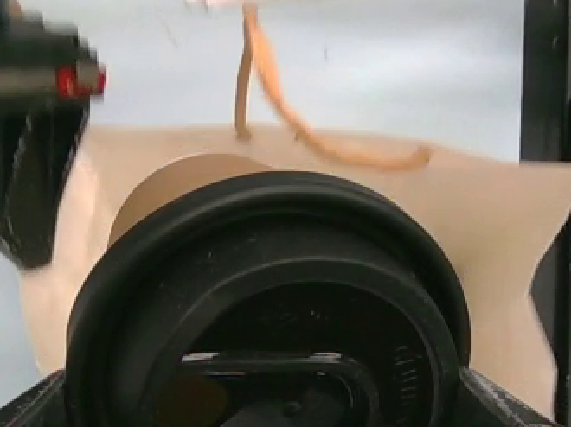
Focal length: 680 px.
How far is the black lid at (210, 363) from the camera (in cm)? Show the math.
True size ≈ 8.0 cm
Endpoints: (68, 363), (464, 363)
Size in the image = 464 − 68 = 396 px
Distance from the camera = focal length × true size ÷ size in the image = 680 × 8.0 ÷ 396 = 13.7 cm
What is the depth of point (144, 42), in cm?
60.6
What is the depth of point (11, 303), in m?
0.585
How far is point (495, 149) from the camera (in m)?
0.553
